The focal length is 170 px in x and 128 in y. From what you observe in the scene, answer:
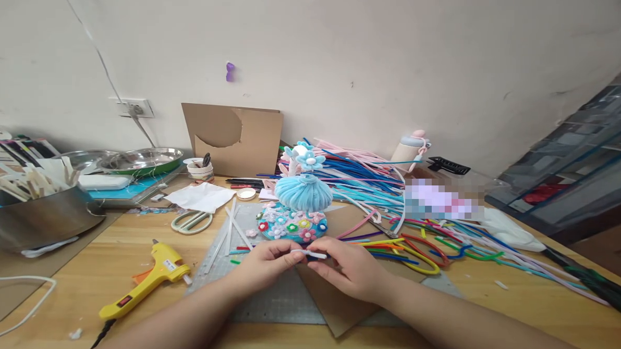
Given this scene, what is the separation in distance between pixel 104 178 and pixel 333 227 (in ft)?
2.045

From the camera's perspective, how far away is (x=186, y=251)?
0.979 ft

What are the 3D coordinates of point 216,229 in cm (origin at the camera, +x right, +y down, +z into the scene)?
(-22.6, 17.6, 36.7)

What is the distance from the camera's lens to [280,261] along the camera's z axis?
224 mm

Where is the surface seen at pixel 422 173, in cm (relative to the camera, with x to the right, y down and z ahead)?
(40.3, -0.2, 66.9)

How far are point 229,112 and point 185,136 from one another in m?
0.209

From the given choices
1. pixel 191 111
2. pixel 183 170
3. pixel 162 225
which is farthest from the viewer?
pixel 183 170

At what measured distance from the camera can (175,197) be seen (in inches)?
15.64

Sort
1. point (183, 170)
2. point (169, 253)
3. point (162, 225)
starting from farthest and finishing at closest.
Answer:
1. point (183, 170)
2. point (162, 225)
3. point (169, 253)

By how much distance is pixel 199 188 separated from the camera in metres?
0.451

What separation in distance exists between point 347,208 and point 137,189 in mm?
575

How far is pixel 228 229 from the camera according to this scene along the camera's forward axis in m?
0.351

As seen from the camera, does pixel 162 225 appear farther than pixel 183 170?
No

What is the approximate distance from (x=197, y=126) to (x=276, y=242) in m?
0.528

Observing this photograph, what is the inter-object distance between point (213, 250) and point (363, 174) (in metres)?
0.497

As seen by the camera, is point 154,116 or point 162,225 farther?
point 154,116

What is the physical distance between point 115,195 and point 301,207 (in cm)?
48.1

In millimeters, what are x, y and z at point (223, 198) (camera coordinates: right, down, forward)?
(-251, 90, 443)

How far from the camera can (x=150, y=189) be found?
40.3 centimetres

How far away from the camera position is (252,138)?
1.710 feet

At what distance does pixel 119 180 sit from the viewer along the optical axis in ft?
1.245

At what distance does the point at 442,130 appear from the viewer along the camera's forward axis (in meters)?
0.644
